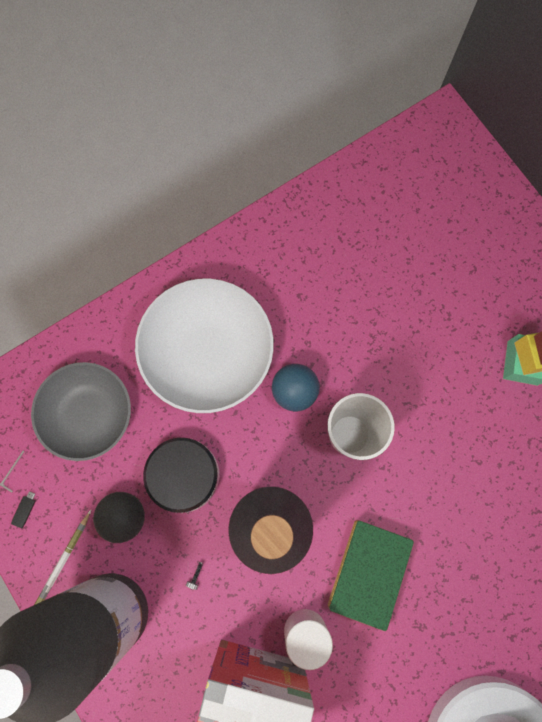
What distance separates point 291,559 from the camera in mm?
555

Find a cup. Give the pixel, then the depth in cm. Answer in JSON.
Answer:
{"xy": [360, 426], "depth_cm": 78.1}

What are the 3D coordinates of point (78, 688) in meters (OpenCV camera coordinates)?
(-0.147, 0.250, 0.497)

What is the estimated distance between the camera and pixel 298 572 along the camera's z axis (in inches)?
29.53

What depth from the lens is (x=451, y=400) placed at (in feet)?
2.60

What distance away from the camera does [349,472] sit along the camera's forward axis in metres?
0.77

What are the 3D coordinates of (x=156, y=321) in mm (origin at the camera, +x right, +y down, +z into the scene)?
(-138, -48, 782)

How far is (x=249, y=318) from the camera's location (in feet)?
2.59

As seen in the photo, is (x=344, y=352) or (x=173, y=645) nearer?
(x=173, y=645)

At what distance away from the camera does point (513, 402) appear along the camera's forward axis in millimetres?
793

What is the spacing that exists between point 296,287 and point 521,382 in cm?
30.1

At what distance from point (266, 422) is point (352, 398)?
0.13m

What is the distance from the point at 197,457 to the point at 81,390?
17.0 centimetres

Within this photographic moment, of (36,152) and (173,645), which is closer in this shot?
(173,645)

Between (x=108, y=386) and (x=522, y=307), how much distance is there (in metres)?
0.52

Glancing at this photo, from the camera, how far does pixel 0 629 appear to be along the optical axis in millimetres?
513

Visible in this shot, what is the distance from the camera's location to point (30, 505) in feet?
2.48
